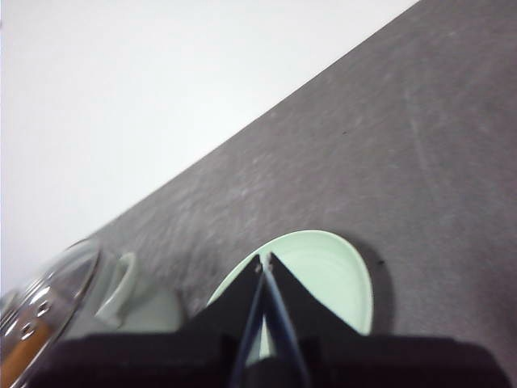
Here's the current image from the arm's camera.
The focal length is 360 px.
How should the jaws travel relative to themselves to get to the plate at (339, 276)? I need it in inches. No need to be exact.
3 in to the right, 5 in down and 7 in forward from the fingertips.
